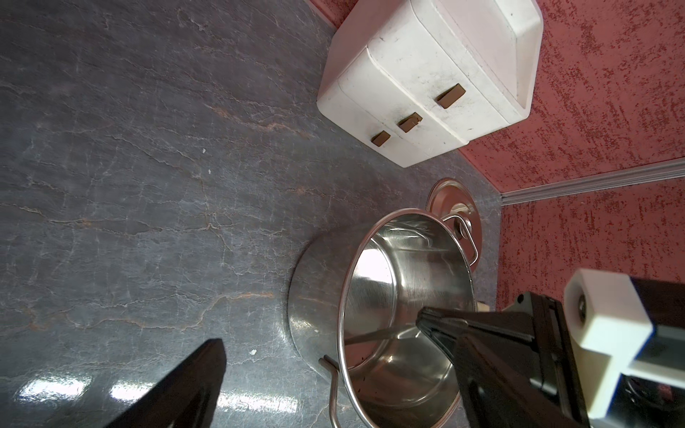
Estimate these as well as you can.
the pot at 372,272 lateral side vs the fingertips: Right
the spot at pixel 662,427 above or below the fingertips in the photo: Below
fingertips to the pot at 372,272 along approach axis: 32 cm
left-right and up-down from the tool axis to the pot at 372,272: Right by 7 cm and down by 23 cm
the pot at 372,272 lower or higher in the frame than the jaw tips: Higher
